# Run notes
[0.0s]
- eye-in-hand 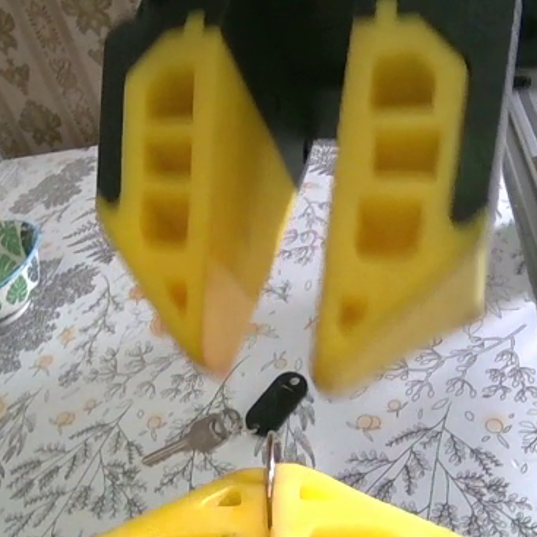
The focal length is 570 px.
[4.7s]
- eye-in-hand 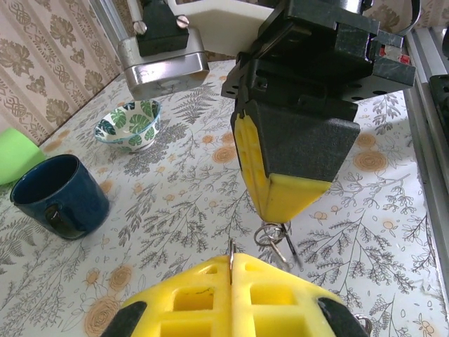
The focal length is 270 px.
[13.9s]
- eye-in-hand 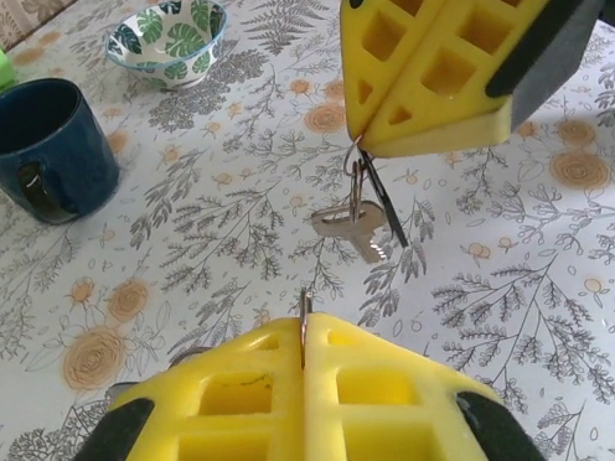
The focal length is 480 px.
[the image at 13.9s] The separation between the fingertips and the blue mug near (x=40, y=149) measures 298 mm.
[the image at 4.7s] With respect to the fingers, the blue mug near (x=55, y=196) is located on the left.
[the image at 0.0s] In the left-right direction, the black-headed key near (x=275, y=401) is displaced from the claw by 6 mm right.
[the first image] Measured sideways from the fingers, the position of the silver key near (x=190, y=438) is 45 mm left.
